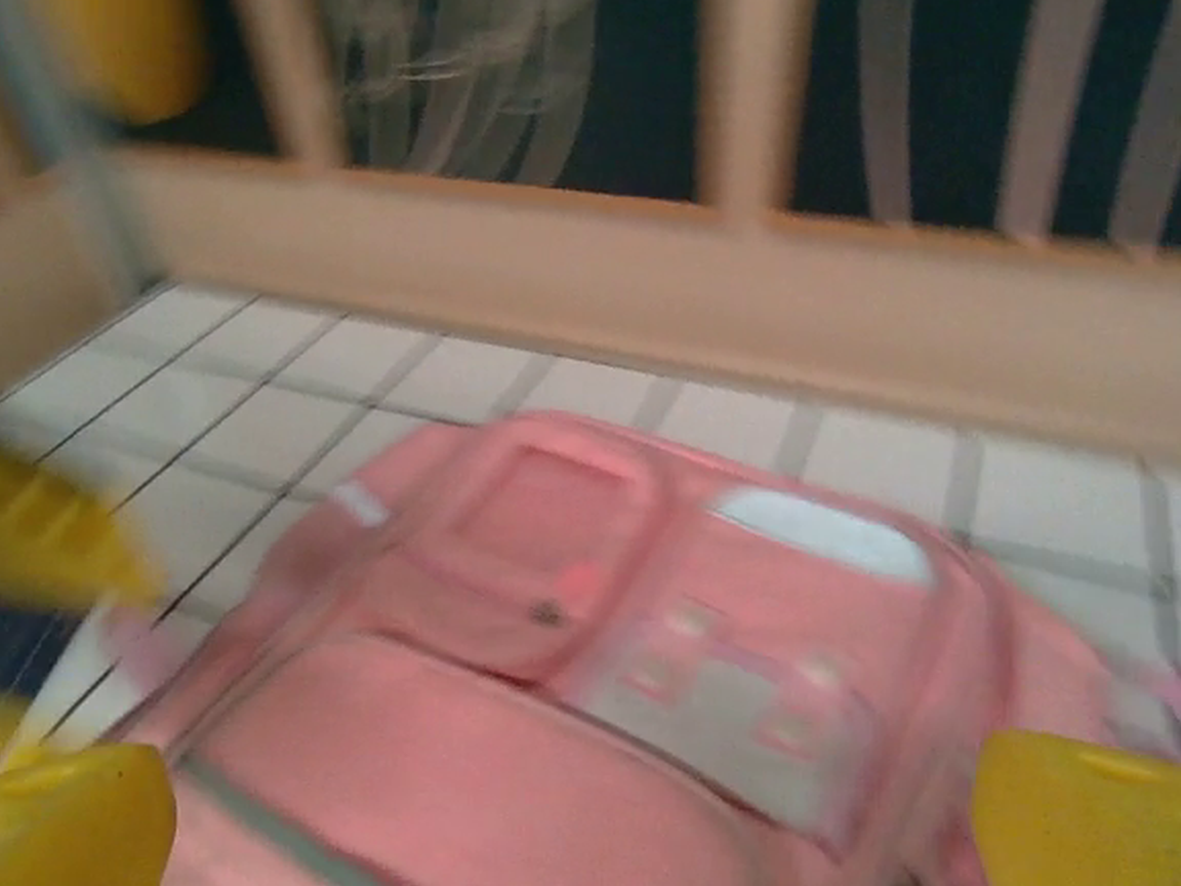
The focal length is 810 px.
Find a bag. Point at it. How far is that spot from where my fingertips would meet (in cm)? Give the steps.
Where the fingertips would meet: pixel (567, 783), depth ≈ 9.3 cm
Bag: pixel (579, 692), depth ≈ 33.6 cm
Forward = object depth - fingertip depth = 33.6 - 9.3 = 24.3 cm
Right of the fingertips ≈ 1.0 cm
Down from the fingertips ≈ 5.2 cm
Distance = sqrt(forward^2 + right^2 + down^2) = sqrt(24.3^2 + 1.0^2 + 5.2^2) = 24.9 cm
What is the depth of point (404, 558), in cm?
41.0
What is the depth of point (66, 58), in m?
0.699
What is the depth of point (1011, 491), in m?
0.479
